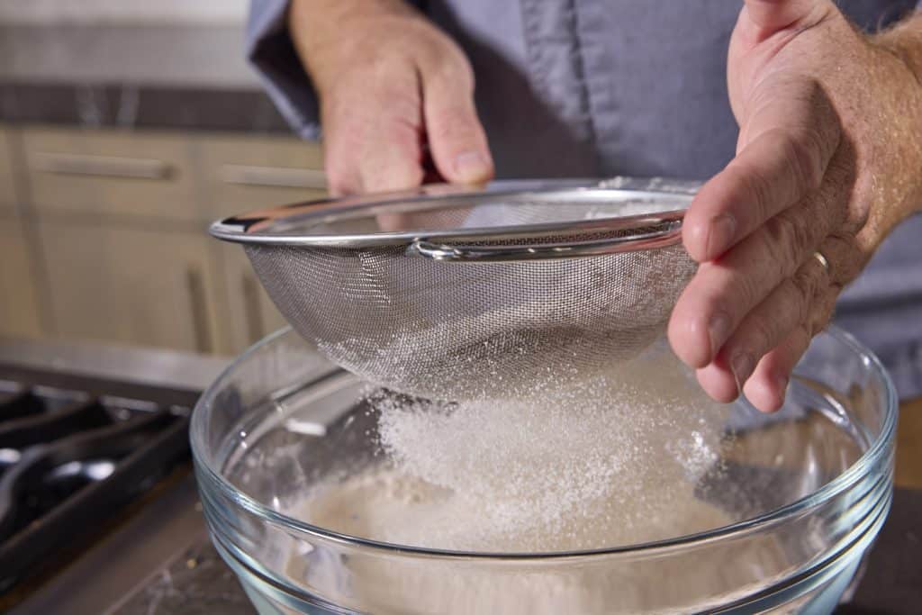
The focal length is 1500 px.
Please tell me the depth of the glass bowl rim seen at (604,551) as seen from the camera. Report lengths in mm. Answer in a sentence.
It's 496 mm away.
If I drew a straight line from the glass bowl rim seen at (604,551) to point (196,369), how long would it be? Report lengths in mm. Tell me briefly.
449 mm or so.
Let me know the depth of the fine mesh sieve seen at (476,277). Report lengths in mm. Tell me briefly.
Maybe 592 mm.
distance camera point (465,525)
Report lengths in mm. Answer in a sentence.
The camera is 614 mm from point (465,525).
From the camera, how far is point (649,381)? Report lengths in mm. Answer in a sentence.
Its depth is about 641 mm.
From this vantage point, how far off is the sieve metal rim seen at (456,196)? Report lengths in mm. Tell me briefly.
Close to 722 mm.
